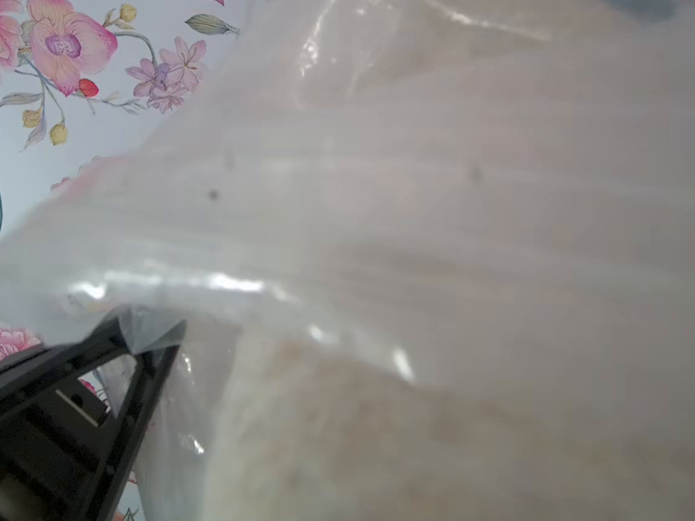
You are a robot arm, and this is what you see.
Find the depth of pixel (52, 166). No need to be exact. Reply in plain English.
About 44 cm from the camera.
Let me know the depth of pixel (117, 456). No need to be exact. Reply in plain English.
That's 12 cm.
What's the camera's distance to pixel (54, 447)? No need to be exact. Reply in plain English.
13 cm.
